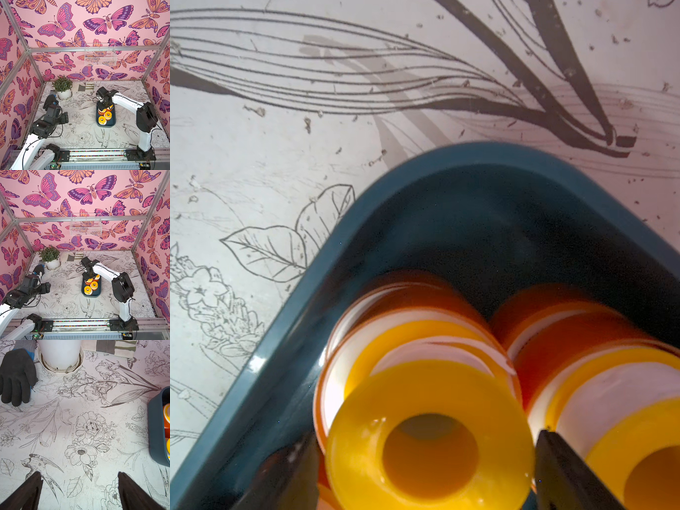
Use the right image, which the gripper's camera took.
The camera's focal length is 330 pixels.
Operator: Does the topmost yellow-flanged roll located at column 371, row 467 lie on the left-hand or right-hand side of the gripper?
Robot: left
